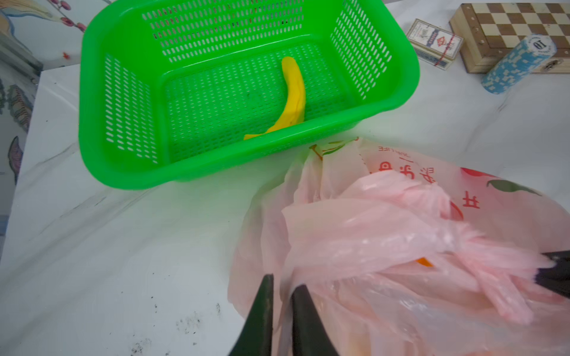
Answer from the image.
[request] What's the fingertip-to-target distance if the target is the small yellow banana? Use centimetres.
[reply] 22.1 centimetres
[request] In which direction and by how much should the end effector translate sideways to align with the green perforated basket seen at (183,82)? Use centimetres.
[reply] left by 16.4 centimetres
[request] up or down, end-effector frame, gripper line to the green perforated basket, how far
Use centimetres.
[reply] up by 6.4 centimetres
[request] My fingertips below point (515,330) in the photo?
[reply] no
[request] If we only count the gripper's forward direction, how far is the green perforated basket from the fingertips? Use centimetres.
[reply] 31.0 centimetres
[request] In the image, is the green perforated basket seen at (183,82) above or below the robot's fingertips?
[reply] above
